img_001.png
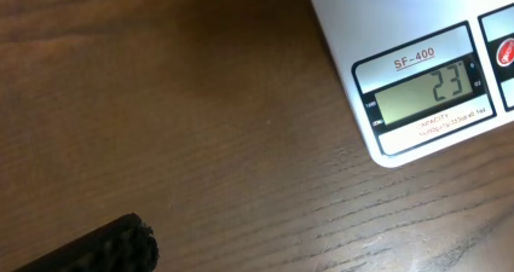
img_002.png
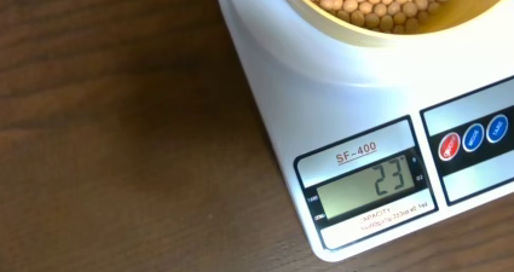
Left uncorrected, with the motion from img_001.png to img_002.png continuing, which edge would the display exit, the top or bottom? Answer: bottom
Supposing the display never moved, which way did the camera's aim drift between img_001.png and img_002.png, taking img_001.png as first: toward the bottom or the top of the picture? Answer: the top
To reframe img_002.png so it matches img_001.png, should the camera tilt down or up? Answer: down
